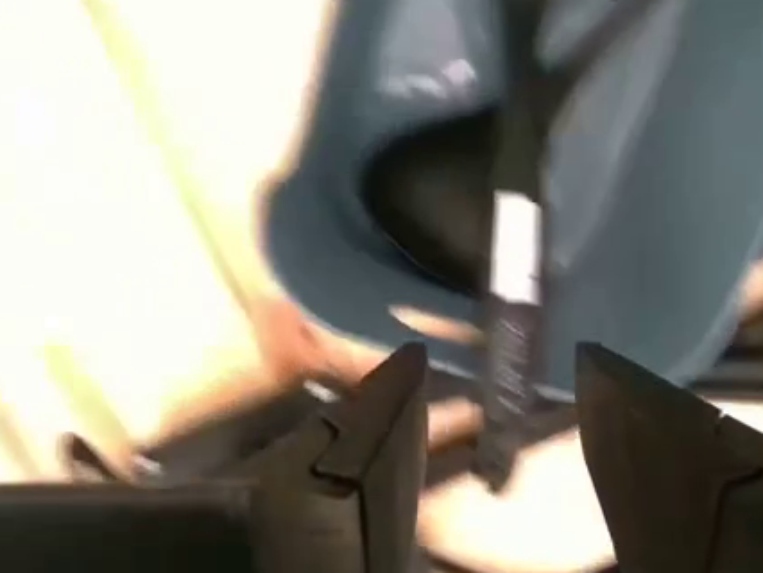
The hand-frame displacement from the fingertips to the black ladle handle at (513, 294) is 12 mm to the right, 23 mm down and 97 mm forward.
